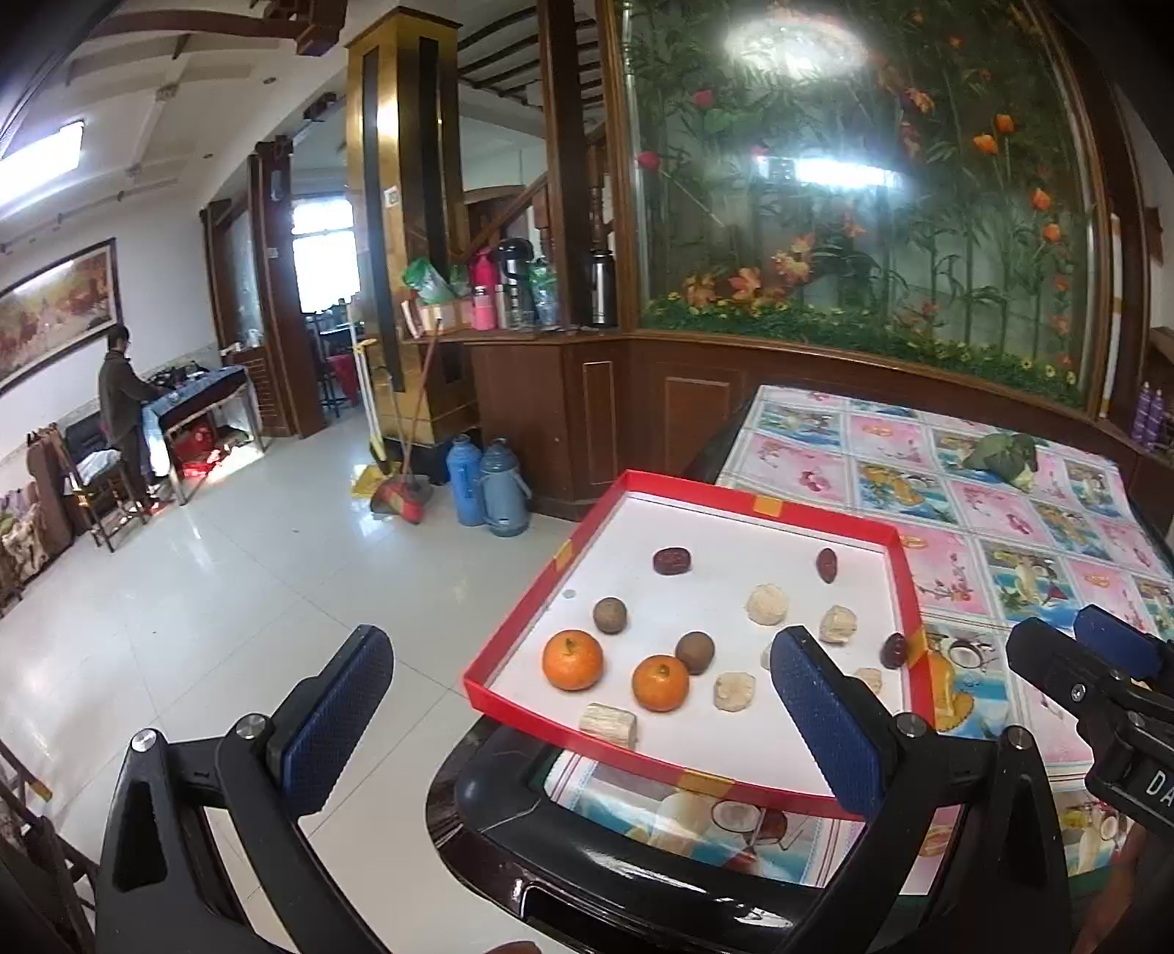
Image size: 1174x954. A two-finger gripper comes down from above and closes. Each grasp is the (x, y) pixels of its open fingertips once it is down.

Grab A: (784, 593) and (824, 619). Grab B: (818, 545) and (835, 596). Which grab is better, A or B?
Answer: B

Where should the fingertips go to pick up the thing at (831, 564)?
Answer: [[804, 564], [845, 572]]

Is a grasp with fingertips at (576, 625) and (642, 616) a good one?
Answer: Yes

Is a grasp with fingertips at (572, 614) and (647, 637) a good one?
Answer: Yes

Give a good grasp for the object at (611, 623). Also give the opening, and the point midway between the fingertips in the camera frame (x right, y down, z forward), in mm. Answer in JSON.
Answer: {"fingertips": [[578, 622], [642, 625]], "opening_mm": 42, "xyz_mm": [18, 83, 287]}

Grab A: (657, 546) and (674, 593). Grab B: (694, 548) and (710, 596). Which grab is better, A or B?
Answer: A

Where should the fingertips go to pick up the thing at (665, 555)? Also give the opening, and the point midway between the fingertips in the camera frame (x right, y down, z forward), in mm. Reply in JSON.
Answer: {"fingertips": [[649, 549], [688, 590]], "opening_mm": 55, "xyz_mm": [64, 54, 336]}

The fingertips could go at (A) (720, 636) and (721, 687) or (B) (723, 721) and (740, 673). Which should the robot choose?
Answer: B

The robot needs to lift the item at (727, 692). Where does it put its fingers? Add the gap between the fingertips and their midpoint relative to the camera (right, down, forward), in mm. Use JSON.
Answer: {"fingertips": [[730, 670], [735, 725]], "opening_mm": 40, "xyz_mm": [87, 115, 234]}

